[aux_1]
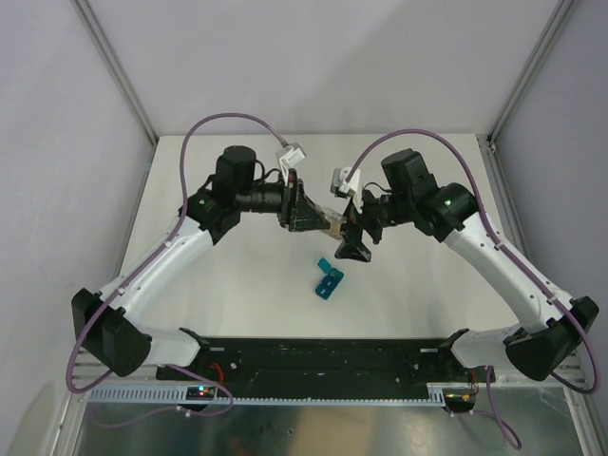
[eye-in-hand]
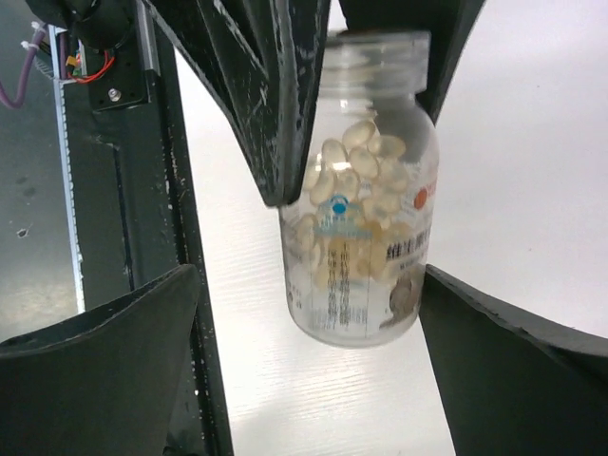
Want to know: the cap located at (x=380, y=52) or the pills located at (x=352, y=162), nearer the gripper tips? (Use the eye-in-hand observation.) the pills
